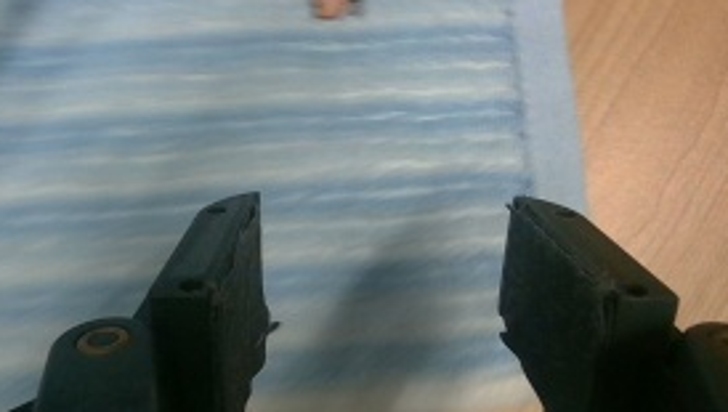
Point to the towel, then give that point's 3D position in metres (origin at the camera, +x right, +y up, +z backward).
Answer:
[168, 104], at (-0.046, 0.024, -0.134)

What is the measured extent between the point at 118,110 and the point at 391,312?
0.261 ft

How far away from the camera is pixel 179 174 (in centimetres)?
13.2

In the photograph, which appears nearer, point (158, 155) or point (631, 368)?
point (631, 368)

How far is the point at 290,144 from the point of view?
0.136 metres

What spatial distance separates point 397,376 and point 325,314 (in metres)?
0.021

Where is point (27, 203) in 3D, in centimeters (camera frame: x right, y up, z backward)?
(-7.7, 0.1, -12.8)

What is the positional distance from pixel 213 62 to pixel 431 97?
53 mm

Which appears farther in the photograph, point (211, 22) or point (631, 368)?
point (211, 22)

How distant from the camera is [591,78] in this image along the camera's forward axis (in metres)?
0.146

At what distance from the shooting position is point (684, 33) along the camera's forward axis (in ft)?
0.496

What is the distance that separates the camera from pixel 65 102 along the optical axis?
0.133 m

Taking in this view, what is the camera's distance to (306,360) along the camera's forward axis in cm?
13.0

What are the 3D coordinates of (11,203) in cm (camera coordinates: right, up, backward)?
(-8.1, 0.1, -12.8)

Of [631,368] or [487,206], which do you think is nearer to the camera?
[631,368]

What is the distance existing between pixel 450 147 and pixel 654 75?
56 millimetres

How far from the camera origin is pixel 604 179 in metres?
0.143

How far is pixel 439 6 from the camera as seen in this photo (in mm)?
146
